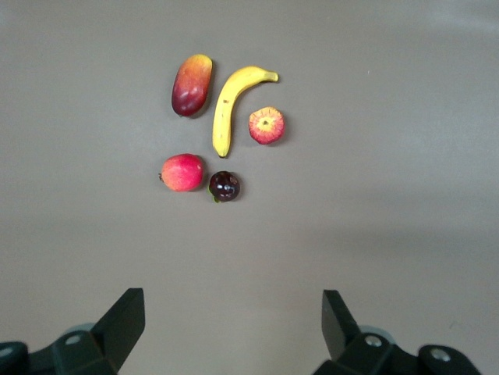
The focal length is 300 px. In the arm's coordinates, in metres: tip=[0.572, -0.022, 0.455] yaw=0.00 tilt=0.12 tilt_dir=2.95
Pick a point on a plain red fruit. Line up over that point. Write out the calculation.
Plain red fruit: pixel (181, 175)
Going straight down, the gripper lands at: (273, 206)
Gap right in the image ≈ -0.169 m
Gap up in the image ≈ 0.067 m
Image right, in the arm's axes = (cos(yaw), sin(yaw)) = (cos(0.00), sin(0.00)) = (1.000, 0.000)
Image up, in the arm's axes = (-sin(yaw), cos(yaw)) = (0.000, 1.000)
Move = gap right * image right + gap up * image up = -0.169 * (1.000, 0.000) + 0.067 * (0.000, 1.000) = (-0.169, 0.067) m
New position = tip + move = (0.572, -0.022) + (-0.169, 0.067) = (0.403, 0.045) m
Distance to move = sqrt((-0.169)^2 + 0.067^2) = 0.182 m
Lined up before the move (within 0.02 m)? 0.182 >= 0.02, so no
